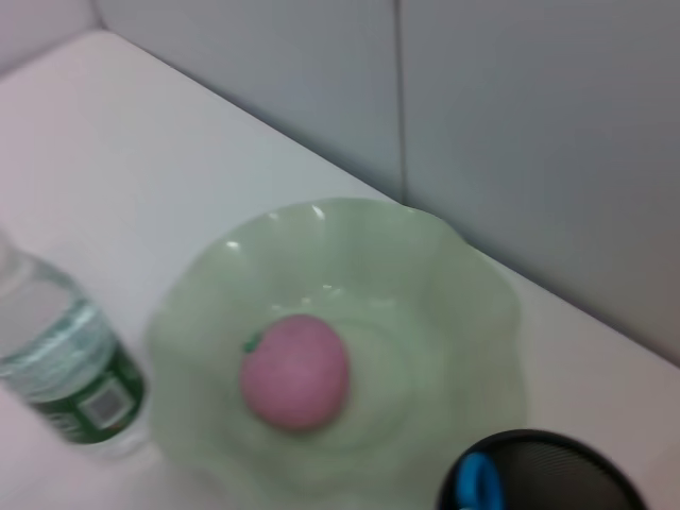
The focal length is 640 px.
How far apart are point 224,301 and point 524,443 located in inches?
8.42

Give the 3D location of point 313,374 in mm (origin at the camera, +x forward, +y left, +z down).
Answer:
(353, 18, 65)

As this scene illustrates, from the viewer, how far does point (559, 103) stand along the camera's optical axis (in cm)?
34.4

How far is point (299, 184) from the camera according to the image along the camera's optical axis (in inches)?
20.45

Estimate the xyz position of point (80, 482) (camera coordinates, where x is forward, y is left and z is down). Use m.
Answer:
(0.382, 0.157, 0.133)

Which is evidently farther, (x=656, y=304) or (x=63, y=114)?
(x=63, y=114)

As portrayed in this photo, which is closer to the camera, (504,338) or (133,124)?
(504,338)

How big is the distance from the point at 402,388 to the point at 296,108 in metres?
0.255

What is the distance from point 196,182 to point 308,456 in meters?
0.258

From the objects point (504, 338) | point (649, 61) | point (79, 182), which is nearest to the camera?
point (649, 61)

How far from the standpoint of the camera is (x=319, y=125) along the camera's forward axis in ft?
1.725

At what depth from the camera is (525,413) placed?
33.7cm

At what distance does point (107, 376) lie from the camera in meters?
0.338

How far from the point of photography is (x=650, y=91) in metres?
0.302

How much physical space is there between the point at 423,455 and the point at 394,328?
3.43 inches

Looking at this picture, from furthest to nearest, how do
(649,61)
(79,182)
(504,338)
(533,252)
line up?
(79,182) > (533,252) > (504,338) > (649,61)

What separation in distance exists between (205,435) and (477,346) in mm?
162

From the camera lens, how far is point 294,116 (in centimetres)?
54.2

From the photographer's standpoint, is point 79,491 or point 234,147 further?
point 234,147

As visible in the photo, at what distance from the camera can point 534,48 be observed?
333 millimetres

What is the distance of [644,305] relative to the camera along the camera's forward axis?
0.392m

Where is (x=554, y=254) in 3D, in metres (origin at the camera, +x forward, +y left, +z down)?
(0.421, -0.135, -0.001)

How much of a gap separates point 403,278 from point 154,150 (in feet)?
0.884
